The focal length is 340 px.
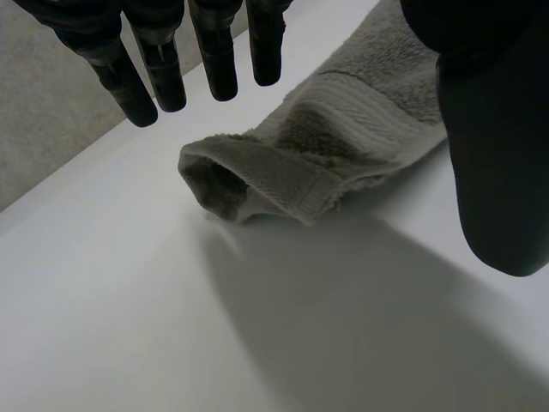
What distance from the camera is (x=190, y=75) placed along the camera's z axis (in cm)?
60.9

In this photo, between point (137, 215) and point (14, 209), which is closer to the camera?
point (137, 215)

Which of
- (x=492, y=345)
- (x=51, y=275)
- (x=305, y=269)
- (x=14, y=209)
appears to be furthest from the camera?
(x=14, y=209)

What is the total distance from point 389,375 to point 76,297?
0.784ft

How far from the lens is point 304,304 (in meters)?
0.175

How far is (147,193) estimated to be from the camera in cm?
33.2

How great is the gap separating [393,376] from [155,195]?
0.256 metres

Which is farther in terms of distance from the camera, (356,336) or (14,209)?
(14,209)

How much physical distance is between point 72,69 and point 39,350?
0.490 metres

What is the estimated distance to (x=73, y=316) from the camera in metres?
0.249

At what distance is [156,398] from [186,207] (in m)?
0.144

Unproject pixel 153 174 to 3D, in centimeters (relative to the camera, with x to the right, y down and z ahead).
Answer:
(-13.0, -3.6, 35.6)

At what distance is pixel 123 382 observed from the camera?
191 mm

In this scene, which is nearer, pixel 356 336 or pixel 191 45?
pixel 356 336

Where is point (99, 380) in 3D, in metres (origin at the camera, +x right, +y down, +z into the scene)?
(-0.105, 0.102, 0.199)

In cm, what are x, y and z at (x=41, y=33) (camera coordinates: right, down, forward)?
(-36.5, -27.3, 52.1)

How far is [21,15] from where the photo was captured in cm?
50.2

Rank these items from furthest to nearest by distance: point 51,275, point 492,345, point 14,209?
point 14,209, point 51,275, point 492,345

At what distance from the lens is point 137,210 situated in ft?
1.040

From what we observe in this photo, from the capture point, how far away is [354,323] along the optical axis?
160mm

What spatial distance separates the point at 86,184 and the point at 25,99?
9.11 inches

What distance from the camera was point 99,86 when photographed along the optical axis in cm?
58.3

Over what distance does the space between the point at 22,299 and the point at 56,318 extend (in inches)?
2.85
